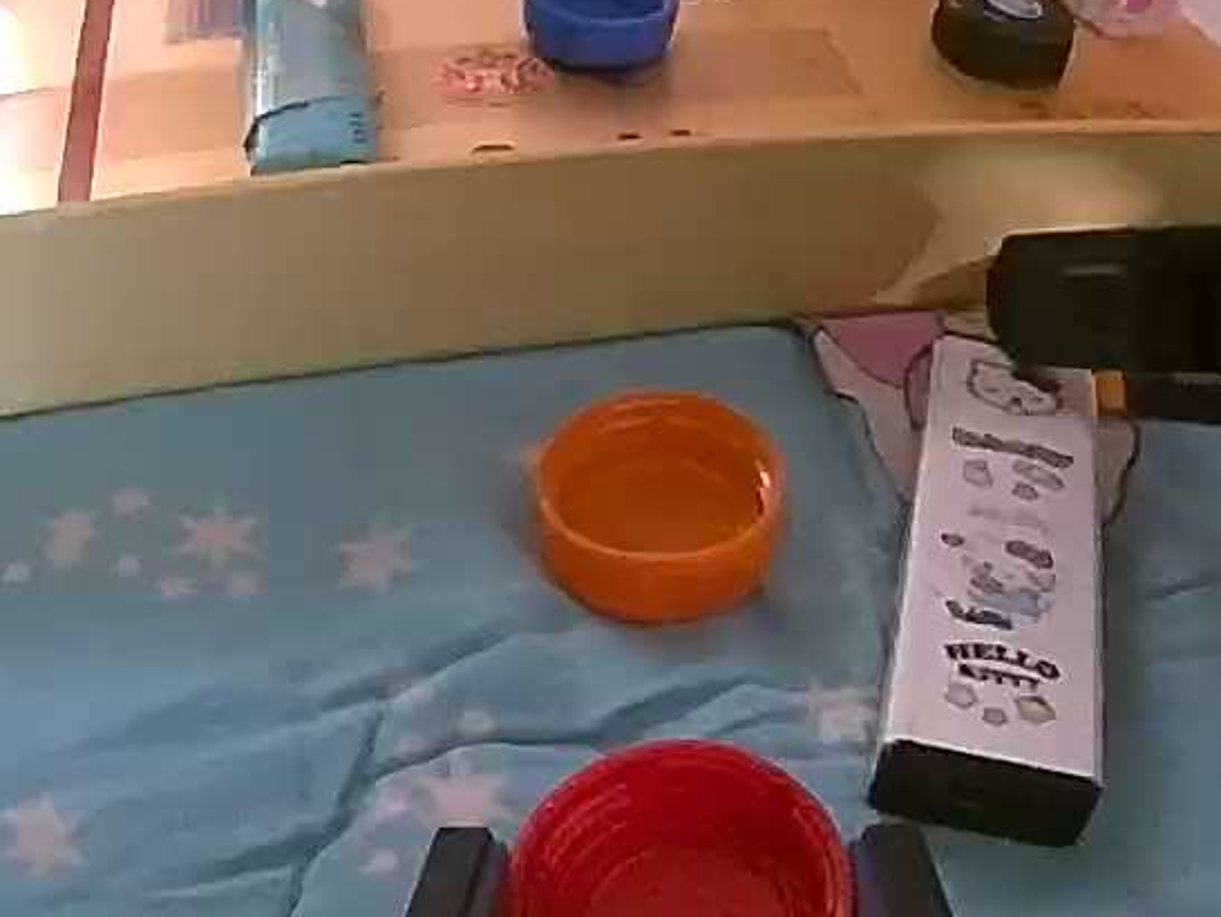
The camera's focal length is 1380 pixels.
(1) Someone wants to drag the tray @ (343, 316) to the white Hello Kitty box @ (1002, 607). Do they drag it right or left in the picture?
Solution: right
(2) With the orange cap @ (660, 506) as the goal, is the required motion of the tray @ (343, 316) to the left or to the right in the image?
Solution: right
(3) Compared with 5 cm, is the white Hello Kitty box @ (1002, 607) narrower? (Y/N)
Solution: Y
(4) To get to the tray @ (343, 316), does the white Hello Kitty box @ (1002, 607) need to travel up or down in the frame?
Solution: up
